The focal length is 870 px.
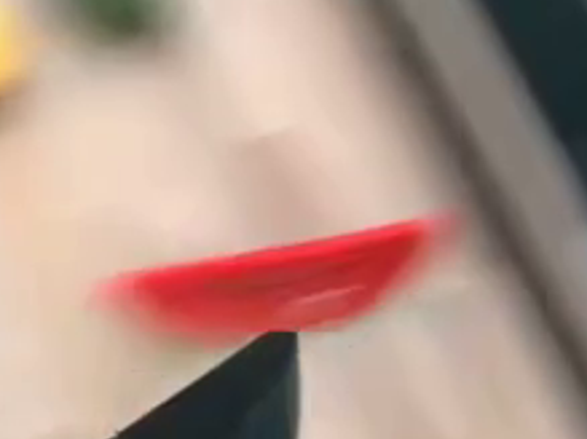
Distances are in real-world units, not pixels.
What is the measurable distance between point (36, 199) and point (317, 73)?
160 millimetres

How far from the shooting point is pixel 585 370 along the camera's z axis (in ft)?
1.432

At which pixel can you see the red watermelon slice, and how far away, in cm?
(282, 277), 39.0 cm

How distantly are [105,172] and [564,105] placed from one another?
0.470 meters

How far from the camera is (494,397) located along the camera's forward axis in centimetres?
43.7

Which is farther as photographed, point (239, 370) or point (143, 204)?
point (143, 204)

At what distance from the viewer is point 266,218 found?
454mm

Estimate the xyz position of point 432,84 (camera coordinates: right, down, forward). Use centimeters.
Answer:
(7.7, -7.4, 46.8)

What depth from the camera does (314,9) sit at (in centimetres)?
48.3

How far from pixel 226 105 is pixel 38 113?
95 mm

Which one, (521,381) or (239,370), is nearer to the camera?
(239,370)

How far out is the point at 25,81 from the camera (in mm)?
464

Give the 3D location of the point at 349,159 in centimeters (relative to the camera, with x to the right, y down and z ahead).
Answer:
(3.1, -3.2, 46.4)

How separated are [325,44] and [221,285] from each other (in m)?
0.164

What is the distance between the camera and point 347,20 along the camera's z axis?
1.584 ft

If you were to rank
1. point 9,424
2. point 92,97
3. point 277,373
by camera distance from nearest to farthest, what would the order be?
1. point 277,373
2. point 9,424
3. point 92,97

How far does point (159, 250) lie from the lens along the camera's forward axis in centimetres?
44.7

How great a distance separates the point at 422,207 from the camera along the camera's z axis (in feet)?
1.506
